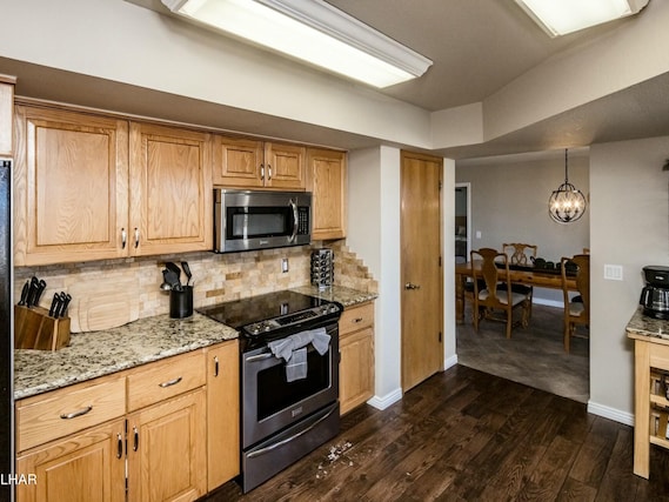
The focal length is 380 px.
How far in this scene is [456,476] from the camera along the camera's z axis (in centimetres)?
230

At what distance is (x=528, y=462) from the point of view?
2.42 m

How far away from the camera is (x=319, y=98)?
2233 mm

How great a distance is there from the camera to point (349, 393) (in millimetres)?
2930

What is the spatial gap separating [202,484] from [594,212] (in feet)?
10.6

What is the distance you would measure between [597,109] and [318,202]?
6.05ft

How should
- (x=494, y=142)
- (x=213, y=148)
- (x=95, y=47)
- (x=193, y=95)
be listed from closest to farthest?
(x=95, y=47)
(x=193, y=95)
(x=213, y=148)
(x=494, y=142)

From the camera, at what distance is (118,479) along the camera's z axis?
1730mm

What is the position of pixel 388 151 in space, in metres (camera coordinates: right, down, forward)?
(0.43, -0.79, 3.03)

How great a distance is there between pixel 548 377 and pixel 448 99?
2.72m

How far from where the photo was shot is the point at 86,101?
176 centimetres

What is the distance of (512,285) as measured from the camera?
519 centimetres

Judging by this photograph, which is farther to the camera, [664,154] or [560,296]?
[560,296]

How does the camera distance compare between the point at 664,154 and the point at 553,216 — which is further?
the point at 553,216

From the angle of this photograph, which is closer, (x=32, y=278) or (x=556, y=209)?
(x=32, y=278)

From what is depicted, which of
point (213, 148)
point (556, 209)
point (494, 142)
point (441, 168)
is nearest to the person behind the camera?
point (213, 148)

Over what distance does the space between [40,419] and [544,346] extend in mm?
4693

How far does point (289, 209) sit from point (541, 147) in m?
2.08

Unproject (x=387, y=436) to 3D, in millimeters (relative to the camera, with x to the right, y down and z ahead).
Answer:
(371, 1308, 2701)

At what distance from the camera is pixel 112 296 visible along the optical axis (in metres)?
2.14

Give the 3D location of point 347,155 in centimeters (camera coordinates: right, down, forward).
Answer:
(11, -80, 323)

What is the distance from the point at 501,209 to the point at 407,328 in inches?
169

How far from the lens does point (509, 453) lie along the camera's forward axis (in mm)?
2513
